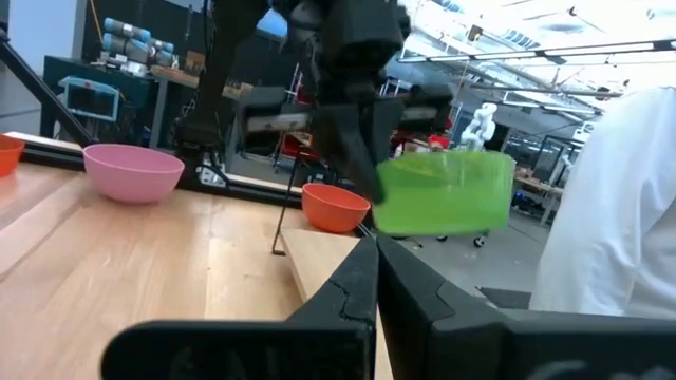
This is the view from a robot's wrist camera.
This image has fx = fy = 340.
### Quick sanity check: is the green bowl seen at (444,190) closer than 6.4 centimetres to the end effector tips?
No.

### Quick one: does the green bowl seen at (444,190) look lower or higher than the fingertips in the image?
In the image, the green bowl seen at (444,190) appears higher than the fingertips.

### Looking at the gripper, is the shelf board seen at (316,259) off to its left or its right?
Looks like left.

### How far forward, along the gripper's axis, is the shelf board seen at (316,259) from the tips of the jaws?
Roughly 31.1 centimetres.

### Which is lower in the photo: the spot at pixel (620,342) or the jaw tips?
The spot at pixel (620,342) is lower in the photo.

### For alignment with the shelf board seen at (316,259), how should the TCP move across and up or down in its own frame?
The gripper should go 4.4 centimetres left and 19.6 centimetres down.

